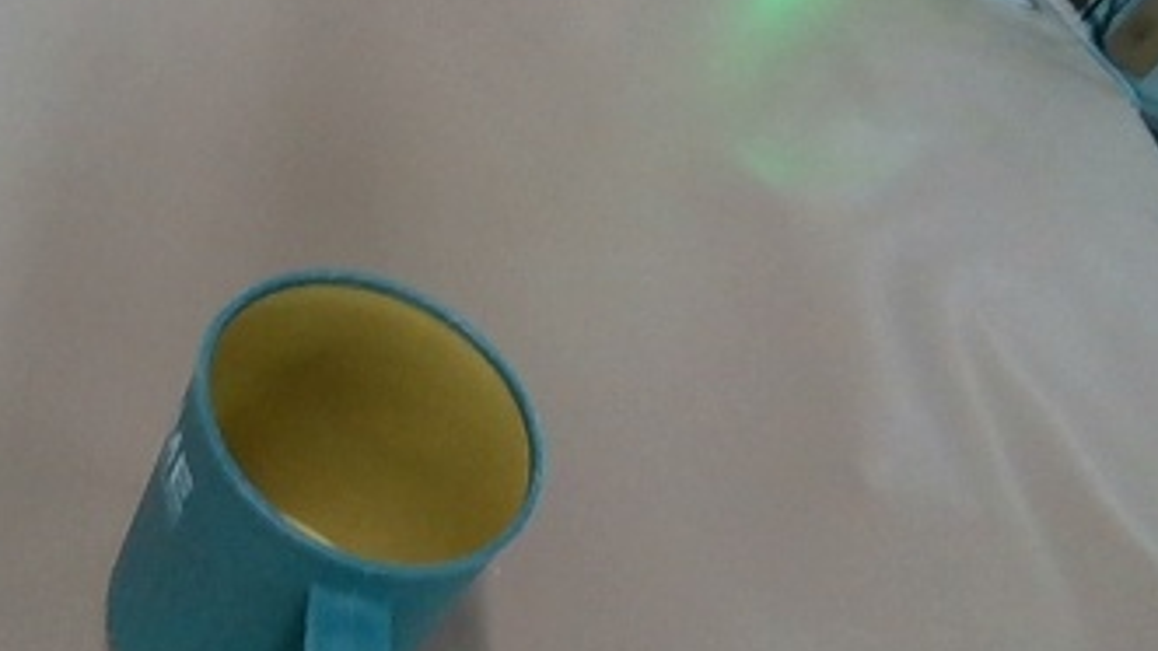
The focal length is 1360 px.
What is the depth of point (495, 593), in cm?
40.0
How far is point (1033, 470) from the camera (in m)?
0.552
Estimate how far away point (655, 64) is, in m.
0.654
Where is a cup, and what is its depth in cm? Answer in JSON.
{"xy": [351, 463], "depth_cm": 33.4}
